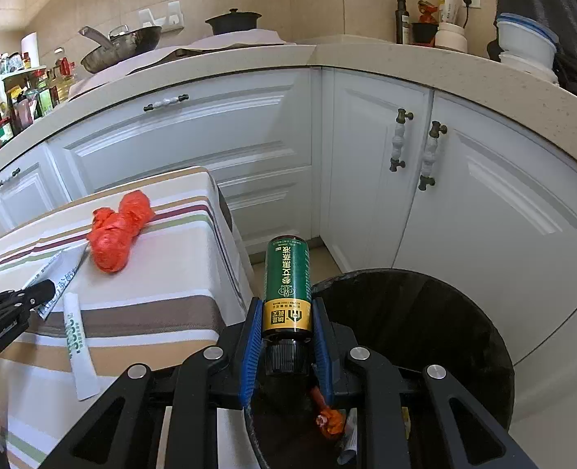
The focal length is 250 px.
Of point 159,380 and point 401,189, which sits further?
point 401,189

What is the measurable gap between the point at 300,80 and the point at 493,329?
0.691m

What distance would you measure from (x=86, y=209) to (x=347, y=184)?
0.603m

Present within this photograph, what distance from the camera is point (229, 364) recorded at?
75 millimetres

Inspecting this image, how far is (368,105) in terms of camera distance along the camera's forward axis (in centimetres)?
46.6

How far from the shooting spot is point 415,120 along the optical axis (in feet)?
1.174

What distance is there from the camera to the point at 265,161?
0.737 m

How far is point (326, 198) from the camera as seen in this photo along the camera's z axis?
0.830m

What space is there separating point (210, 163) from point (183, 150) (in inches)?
3.54

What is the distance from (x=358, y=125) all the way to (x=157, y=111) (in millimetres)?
501

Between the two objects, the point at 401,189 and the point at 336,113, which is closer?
the point at 401,189

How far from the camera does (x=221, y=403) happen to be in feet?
0.206

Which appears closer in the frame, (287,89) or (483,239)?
(483,239)

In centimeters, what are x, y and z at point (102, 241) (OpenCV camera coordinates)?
(-16.3, 0.5, 17.9)

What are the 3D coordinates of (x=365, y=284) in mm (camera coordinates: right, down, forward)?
(87, 56, 273)

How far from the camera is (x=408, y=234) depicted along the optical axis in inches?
18.45

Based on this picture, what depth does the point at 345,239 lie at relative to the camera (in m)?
0.770
